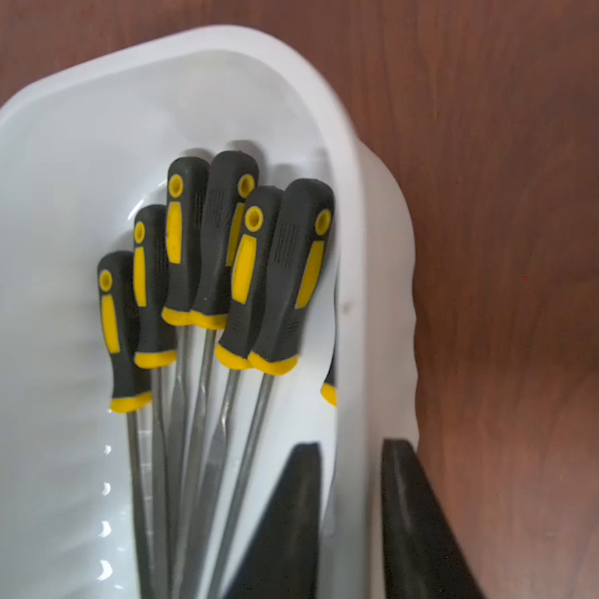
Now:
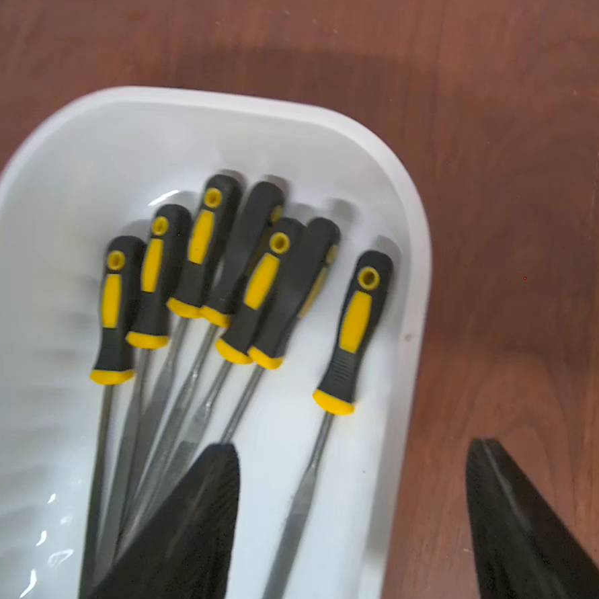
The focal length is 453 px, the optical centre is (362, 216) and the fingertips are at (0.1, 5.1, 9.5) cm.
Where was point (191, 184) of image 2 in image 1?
[162, 176]
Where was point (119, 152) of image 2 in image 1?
[76, 160]
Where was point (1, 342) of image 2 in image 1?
[5, 390]
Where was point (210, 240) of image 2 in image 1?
[184, 233]
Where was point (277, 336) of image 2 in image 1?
[277, 333]
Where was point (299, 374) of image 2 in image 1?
[310, 372]
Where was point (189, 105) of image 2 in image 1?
[95, 79]
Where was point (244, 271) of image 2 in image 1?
[224, 260]
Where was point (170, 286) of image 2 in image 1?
[161, 294]
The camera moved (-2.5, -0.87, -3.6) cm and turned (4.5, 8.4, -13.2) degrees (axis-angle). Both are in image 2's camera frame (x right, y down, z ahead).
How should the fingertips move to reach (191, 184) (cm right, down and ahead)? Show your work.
Match in image 1: (162, 176)
Lens distortion: small
With the camera's turn undone = (162, 176) rotated by (-4.5, -8.4, 13.2) degrees = (91, 154)
Shift in x = 91 - 191 = -100 px
Pixels from centre = 91 - 362 = -271 px
Depth = (focal length × move right - pixels from centre × move ahead) / shift = (453 × (-2.5) - (-271) × (-3.6)) / (-100) = (-1132.5 - 975.6) / (-100) = -2108.1 / (-100) = 21.1 cm
Right of the camera = (x - centre x) × depth / focal length = (191 - 362) × 21.1 / 453 = -8.0 cm
Down from the camera = (y - centre y) × depth / focal length = (184 - 216) × 21.1 / 453 = -1.5 cm
From the fingertips = (right, down, depth) - fingertips = (-8.0, -1.5, 21.1) - (0.1, 5.1, 9.5) = (-8.1, -6.6, 11.6) cm
If I closed now, would that point be between the fingertips? no
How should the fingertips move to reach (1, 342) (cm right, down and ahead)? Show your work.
Match in image 1: (5, 390)
Lens distortion: small
With the camera's turn undone = (5, 390) rotated by (-4.5, -8.4, 13.2) degrees = (-174, 350)
Shift in x = -174 - 1 = -175 px
Pixels from centre = -174 - 362 = -536 px
Depth = (focal length × move right - pixels from centre × move ahead) / shift = (453 × (-2.5) - (-536) × (-3.6)) / (-175) = (-1132.5 - 1929.6) / (-175) = -3062.1 / (-175) = 17.5 cm
Right of the camera ≈ -13.9 cm
Down from the camera ≈ 4.6 cm
From the fingertips = (right, down, depth) - fingertips = (-13.9, 4.6, 17.5) - (0.1, 5.1, 9.5) = (-14.0, -0.5, 8.0) cm
If I closed now, would that point be between the fingertips? no
